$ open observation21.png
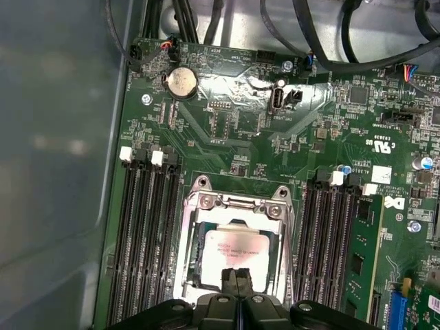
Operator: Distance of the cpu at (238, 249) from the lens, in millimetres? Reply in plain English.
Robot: The range from the camera to the cpu at (238, 249) is 181 millimeters.
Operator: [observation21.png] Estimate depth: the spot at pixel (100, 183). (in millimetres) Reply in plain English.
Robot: The camera sees the spot at pixel (100, 183) at a depth of 180 millimeters.
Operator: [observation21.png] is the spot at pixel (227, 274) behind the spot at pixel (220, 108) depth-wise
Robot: no
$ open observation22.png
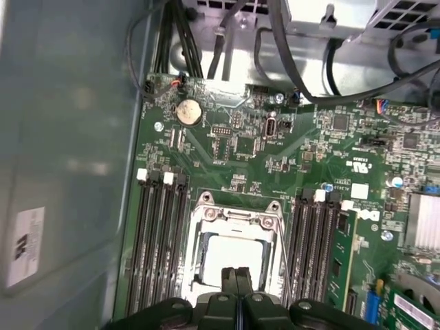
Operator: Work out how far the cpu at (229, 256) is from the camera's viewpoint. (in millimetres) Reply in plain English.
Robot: Relative to the camera, the cpu at (229, 256) sits at a depth of 213 millimeters.
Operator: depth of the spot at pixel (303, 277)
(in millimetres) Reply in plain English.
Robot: Along the camera's viewing axis, the spot at pixel (303, 277) is 218 millimeters out.
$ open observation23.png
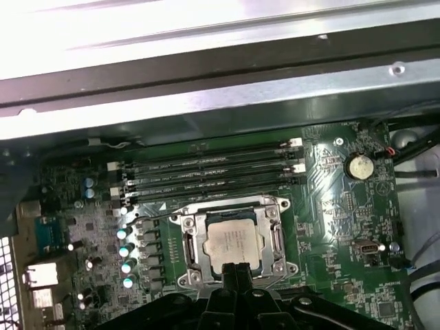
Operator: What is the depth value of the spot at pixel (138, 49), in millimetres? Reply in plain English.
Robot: The z-distance from the camera to the spot at pixel (138, 49) is 256 millimeters.
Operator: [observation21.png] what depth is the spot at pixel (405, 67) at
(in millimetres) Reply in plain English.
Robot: From the lens, the spot at pixel (405, 67) is about 171 millimeters away.
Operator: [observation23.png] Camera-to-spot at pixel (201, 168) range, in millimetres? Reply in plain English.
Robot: The camera is separated from the spot at pixel (201, 168) by 232 millimeters.
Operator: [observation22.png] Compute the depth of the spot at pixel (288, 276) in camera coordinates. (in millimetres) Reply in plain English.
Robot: The depth of the spot at pixel (288, 276) is 218 millimeters.
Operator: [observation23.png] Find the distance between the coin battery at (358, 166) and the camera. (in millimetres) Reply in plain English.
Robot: Looking through the camera, the coin battery at (358, 166) is about 225 millimeters away.
